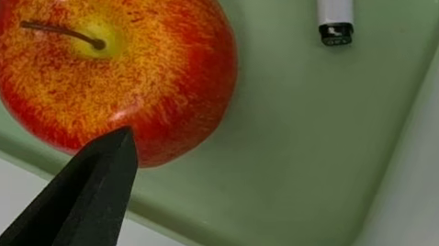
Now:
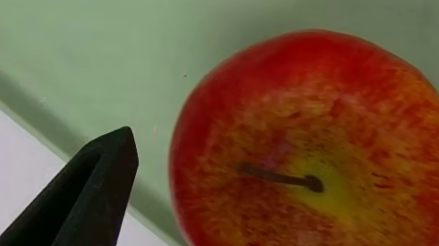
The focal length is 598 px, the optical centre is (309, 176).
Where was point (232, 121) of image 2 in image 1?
[18, 0]
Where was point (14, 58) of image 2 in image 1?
out of view
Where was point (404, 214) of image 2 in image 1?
[157, 37]
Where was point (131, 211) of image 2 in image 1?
[7, 161]
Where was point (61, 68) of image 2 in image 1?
out of view
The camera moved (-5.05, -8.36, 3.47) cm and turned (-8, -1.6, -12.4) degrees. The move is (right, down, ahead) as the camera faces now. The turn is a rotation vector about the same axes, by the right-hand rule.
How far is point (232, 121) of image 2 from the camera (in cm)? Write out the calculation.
Match in image 1: (18, 0)
Lens distortion: small
Corrected for the turn = (18, 0) rotated by (8, 1.6, 12.4) degrees = (77, -153)
Parallax in y = -153 - 121 = -274 px
Pixels from centre = -153 - 176 = -329 px
Depth = (focal length * move down - pixels from centre * move ahead) / parallax = (598 * (-8.36) - (-329) * 3.47) / (-274) = (-4999.28 - (-1141.63)) / (-274) = -3857.65 / (-274) = 14.1 cm
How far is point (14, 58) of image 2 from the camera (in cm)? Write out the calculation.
Match in image 1: out of view, so can't triangulate
Depth by eye ~ 23.2 cm
